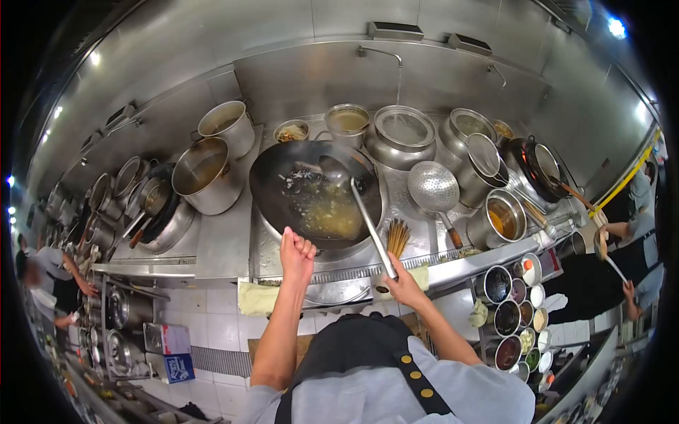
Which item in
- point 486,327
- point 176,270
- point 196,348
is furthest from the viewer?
point 196,348

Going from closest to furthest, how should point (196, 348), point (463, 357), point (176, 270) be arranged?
point (463, 357) < point (176, 270) < point (196, 348)

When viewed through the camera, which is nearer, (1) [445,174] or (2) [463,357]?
(2) [463,357]

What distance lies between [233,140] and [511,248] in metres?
1.531

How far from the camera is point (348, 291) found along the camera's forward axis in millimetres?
733

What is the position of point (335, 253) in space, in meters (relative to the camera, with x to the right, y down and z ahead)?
(-0.030, 0.171, 0.887)

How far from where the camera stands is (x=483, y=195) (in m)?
0.842

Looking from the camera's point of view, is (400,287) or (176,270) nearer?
(400,287)

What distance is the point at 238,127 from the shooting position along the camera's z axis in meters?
0.932

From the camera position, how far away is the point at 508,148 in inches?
44.78

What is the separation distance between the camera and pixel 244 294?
723 mm

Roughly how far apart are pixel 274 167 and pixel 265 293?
468 mm

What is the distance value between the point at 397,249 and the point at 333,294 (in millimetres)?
286

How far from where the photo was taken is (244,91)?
3.312 feet

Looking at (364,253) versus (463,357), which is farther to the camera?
(364,253)

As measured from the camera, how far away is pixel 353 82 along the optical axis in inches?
45.81

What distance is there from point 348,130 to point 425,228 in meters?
0.590

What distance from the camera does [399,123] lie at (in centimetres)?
104.9

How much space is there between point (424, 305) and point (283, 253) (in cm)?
34.8

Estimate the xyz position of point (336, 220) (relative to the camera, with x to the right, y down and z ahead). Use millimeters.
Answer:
(-22, 28, 739)

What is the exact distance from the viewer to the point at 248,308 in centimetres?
70.0

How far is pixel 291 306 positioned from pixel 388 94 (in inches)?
55.69

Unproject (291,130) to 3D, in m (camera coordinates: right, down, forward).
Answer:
(-0.281, -0.447, 1.101)
